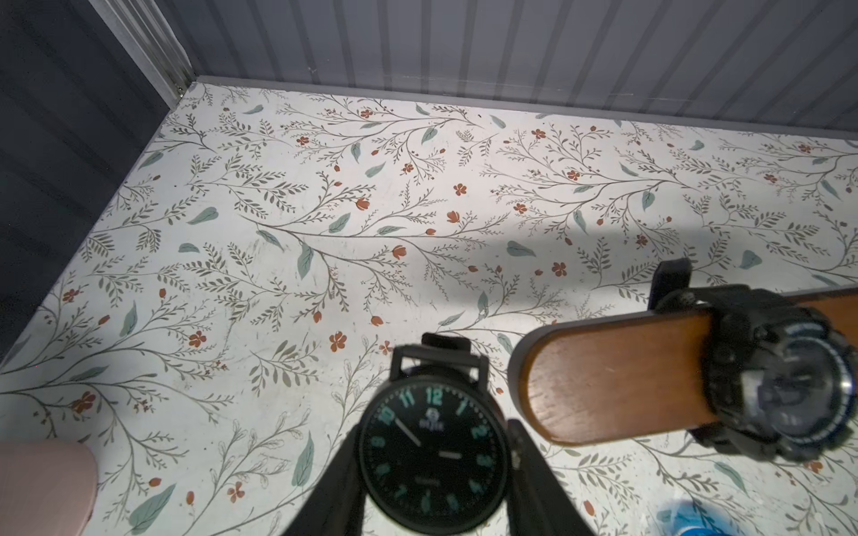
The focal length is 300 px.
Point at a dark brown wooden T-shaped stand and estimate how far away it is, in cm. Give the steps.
Location: (606, 380)
Edge pixels: (511, 392), (700, 366)
Span in pixels = √((700 - 511)² + (392 - 366)²) = 191 px
Real span ≈ 7.9 cm
Distance = focal length × real span / span in pixels = 300 × 7.9 / 191 = 12.4 cm
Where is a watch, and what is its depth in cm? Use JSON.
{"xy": [779, 363], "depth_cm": 10.6}
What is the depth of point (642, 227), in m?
0.345
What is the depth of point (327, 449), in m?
0.240
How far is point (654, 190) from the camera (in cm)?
36.9
